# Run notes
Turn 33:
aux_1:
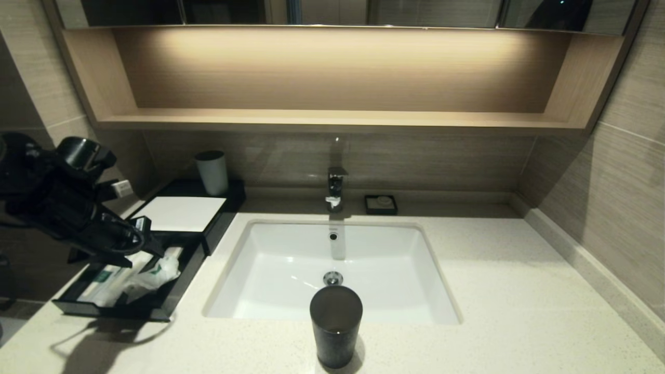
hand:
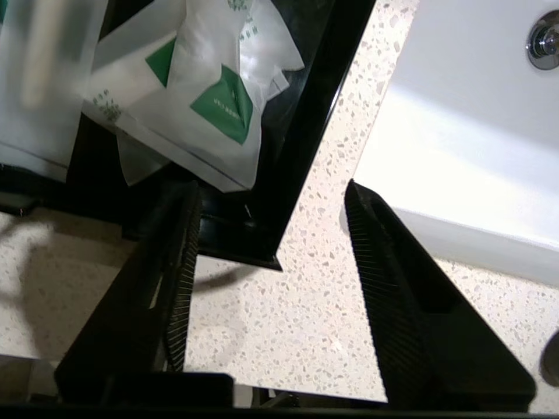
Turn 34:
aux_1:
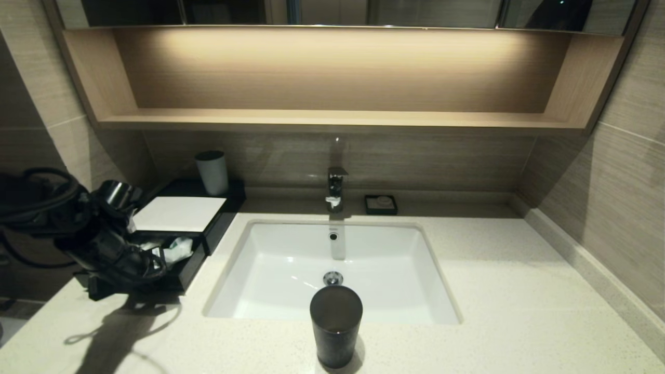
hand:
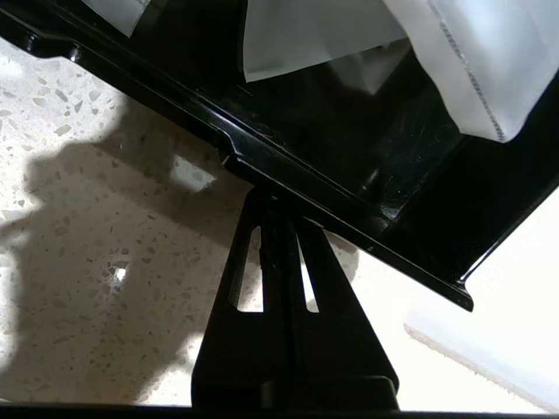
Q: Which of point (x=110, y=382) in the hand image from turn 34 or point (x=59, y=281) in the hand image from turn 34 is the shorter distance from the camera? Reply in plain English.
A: Between point (x=110, y=382) in the hand image from turn 34 and point (x=59, y=281) in the hand image from turn 34, the one that comes first in depth is point (x=59, y=281) in the hand image from turn 34.
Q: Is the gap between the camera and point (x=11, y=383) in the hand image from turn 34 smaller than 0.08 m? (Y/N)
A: N
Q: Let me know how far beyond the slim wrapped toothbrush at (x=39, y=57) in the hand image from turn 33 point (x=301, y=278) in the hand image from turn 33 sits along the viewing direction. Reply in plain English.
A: The distance from the camera to point (x=301, y=278) in the hand image from turn 33 exceeds that to the slim wrapped toothbrush at (x=39, y=57) in the hand image from turn 33 by 0.095 m.
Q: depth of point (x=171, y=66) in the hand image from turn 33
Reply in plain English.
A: The camera sees point (x=171, y=66) in the hand image from turn 33 at a depth of 0.175 m.
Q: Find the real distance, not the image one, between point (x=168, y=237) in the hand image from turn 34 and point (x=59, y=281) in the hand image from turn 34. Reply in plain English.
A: As the crow flies, point (x=168, y=237) in the hand image from turn 34 to point (x=59, y=281) in the hand image from turn 34 is 0.049 m.
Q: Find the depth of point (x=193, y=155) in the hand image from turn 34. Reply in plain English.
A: Along the camera's viewing axis, point (x=193, y=155) in the hand image from turn 34 is 0.139 m out.
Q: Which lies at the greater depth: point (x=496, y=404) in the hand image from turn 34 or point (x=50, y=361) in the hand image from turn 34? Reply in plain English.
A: Of point (x=496, y=404) in the hand image from turn 34 and point (x=50, y=361) in the hand image from turn 34, the camera is farther from point (x=496, y=404) in the hand image from turn 34.
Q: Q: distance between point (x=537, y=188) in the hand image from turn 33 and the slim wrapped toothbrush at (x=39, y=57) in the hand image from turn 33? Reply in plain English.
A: The straight-line distance between point (x=537, y=188) in the hand image from turn 33 and the slim wrapped toothbrush at (x=39, y=57) in the hand image from turn 33 is 0.510 m.
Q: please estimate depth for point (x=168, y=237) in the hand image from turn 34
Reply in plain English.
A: The distance from the camera to point (x=168, y=237) in the hand image from turn 34 is 0.150 m.
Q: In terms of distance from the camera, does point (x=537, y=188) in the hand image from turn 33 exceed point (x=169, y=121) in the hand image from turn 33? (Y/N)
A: Y
